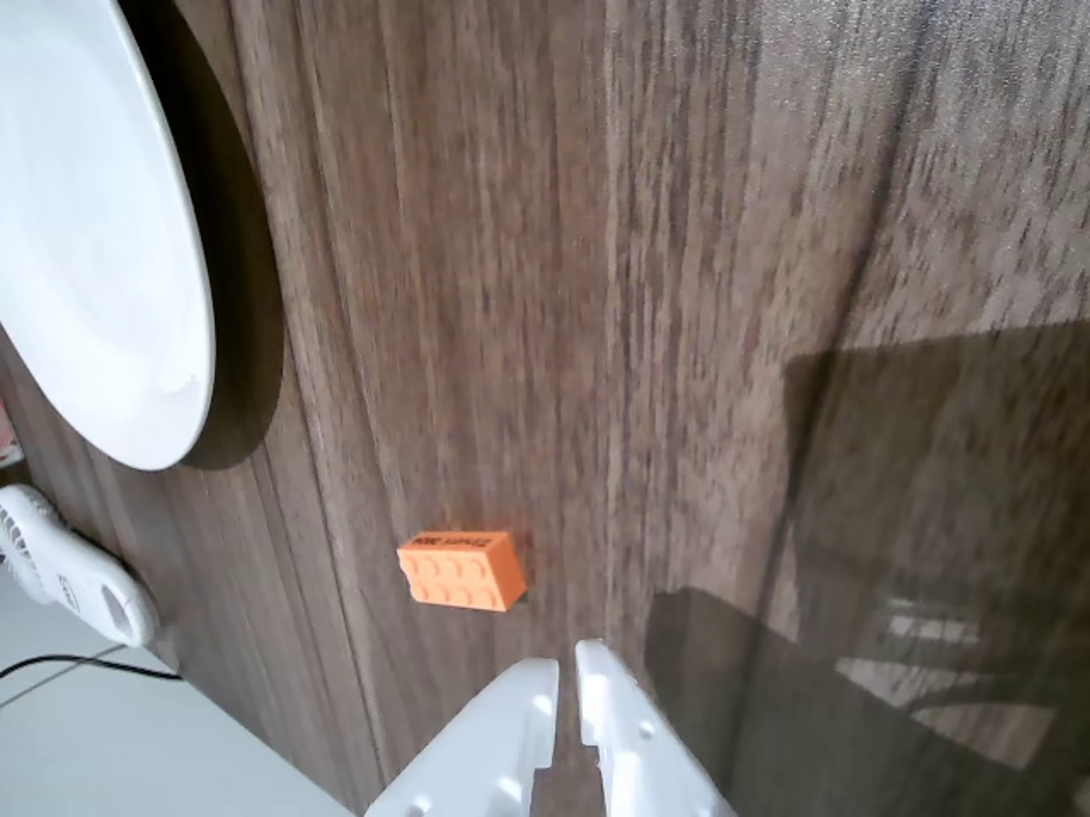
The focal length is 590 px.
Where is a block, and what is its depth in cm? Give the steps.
Pixel: (462, 569)
Endpoints: (461, 531), (461, 606)
Span in pixels = 606 − 531 = 75 px
Actual span ≈ 2.0 cm
Distance = focal length × actual span ÷ span in pixels = 590 × 2.0 ÷ 75 = 15.7 cm
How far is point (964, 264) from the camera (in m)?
0.082
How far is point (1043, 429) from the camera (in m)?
0.083
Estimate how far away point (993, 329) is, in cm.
8.3
